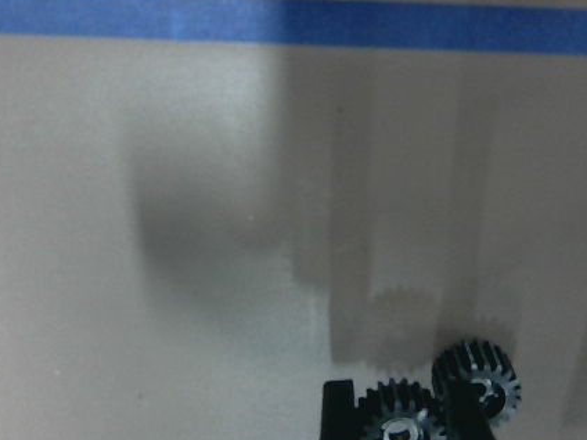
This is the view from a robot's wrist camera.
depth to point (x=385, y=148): 14.7 centimeters
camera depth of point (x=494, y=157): 14.7 centimeters
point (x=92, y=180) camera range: 15.3 centimeters
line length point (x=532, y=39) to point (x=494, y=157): 2.8 centimeters
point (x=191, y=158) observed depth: 15.0 centimeters
